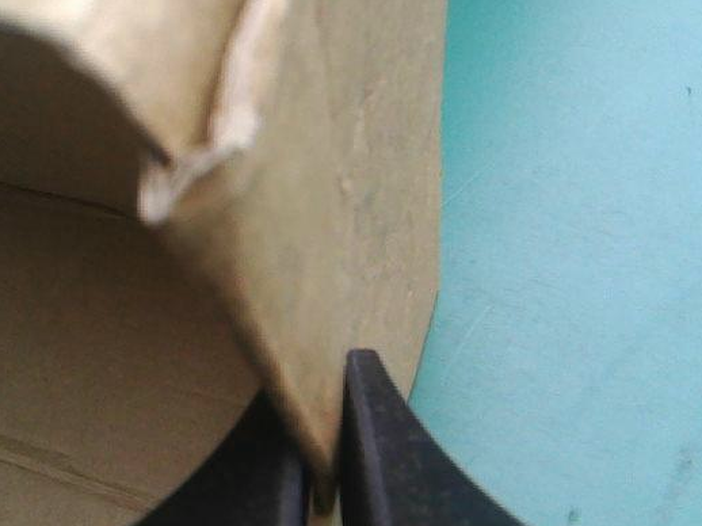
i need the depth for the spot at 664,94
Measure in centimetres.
26.8 centimetres or so.
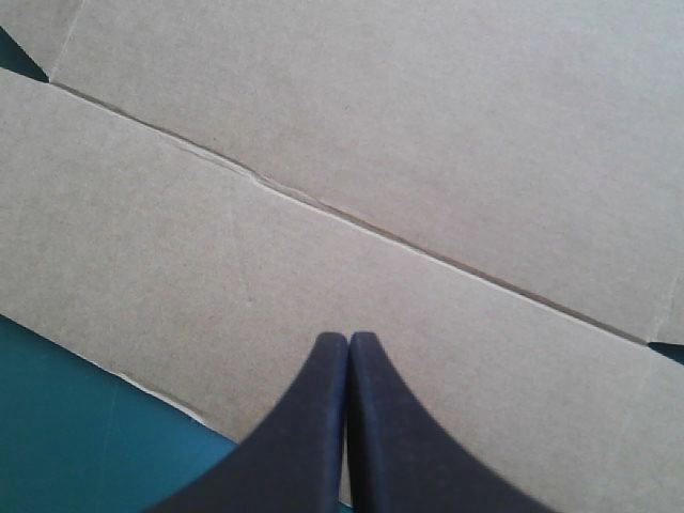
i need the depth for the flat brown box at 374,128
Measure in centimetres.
25.9 centimetres or so.
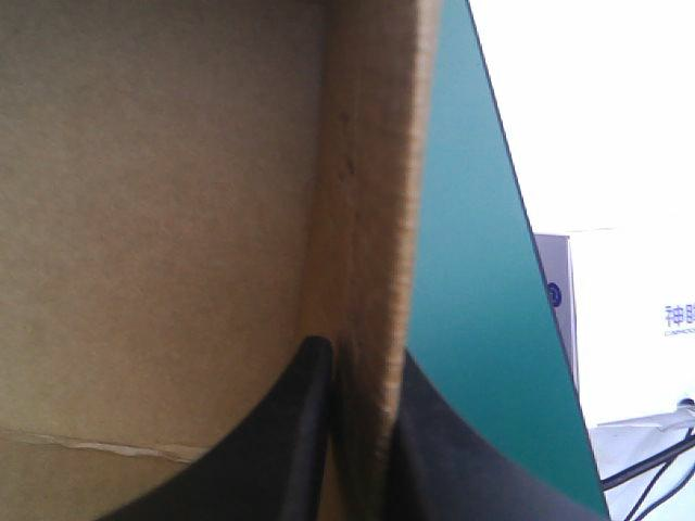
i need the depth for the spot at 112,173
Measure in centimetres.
17.3 centimetres or so.
